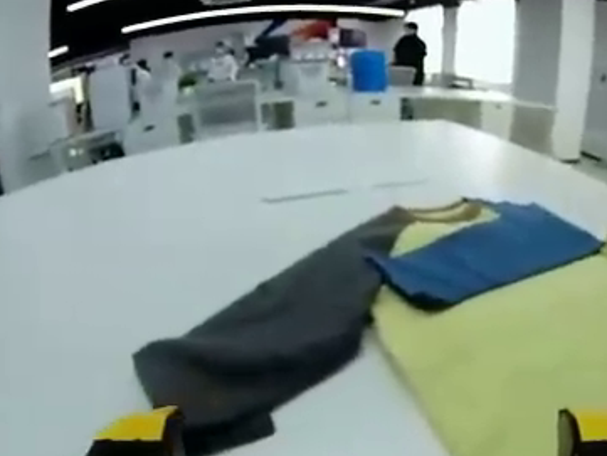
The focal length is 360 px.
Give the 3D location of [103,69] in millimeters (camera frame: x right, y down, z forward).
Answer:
(-1375, -1060, 1944)

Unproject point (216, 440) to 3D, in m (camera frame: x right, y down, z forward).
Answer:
(-0.060, 0.128, 0.189)

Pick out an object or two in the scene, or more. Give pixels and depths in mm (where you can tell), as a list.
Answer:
- white table (36, 323)
- garment (490, 313): 267 mm

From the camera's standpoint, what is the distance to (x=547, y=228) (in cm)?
38.7

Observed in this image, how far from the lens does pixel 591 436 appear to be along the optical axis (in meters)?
0.061

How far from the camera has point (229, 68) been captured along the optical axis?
5.467 metres

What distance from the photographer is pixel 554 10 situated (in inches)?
116.24

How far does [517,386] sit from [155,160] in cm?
92.3

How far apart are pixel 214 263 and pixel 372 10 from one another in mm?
7528

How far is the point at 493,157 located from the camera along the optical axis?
2.395 ft

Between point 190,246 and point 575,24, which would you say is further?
point 575,24

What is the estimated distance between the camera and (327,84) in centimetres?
239.0

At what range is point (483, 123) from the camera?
2.725 meters

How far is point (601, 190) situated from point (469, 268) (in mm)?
500

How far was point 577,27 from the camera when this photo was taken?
115.59 inches

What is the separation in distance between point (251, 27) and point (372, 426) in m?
7.324

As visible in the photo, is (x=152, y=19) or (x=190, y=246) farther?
(x=152, y=19)

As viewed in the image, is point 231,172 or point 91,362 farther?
point 231,172
